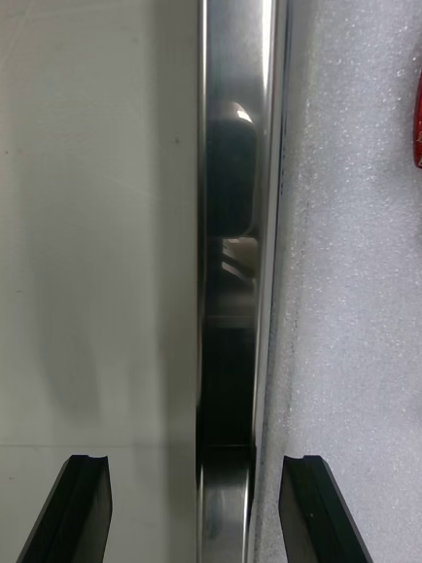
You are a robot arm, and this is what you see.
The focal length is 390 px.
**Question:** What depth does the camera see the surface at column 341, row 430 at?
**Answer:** 11.4 centimeters

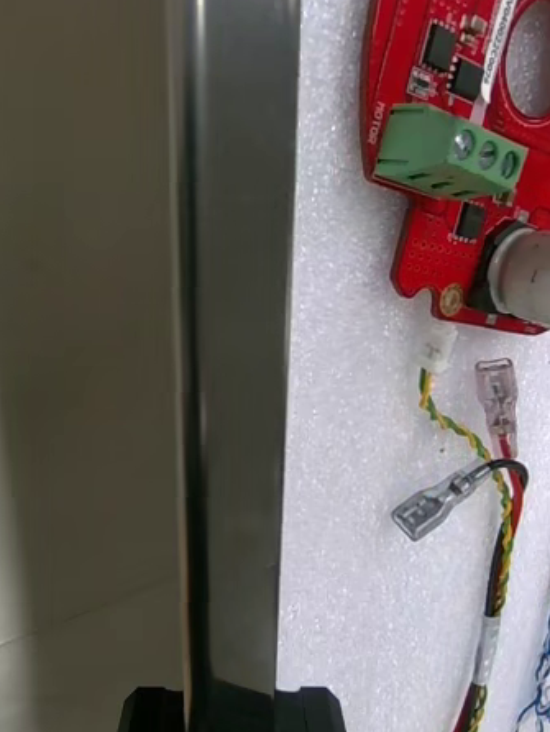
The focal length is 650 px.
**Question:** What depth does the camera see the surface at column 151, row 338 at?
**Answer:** 11.2 centimeters

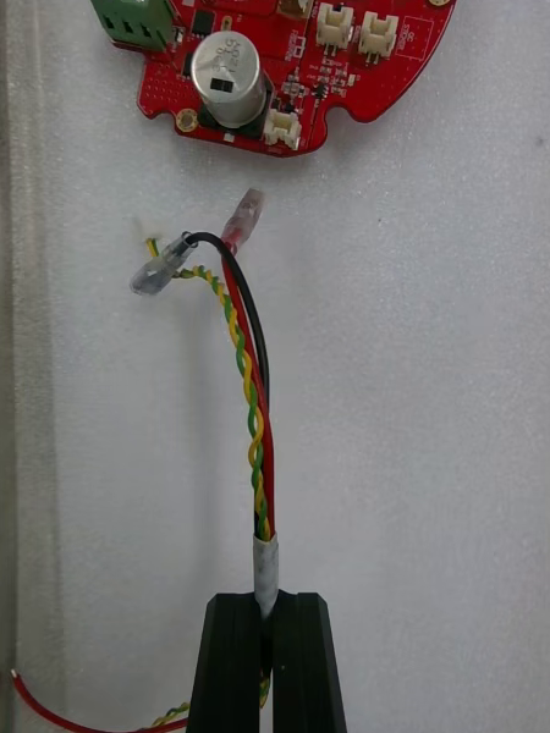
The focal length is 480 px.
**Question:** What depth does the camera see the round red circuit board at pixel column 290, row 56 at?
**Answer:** 12.3 centimeters

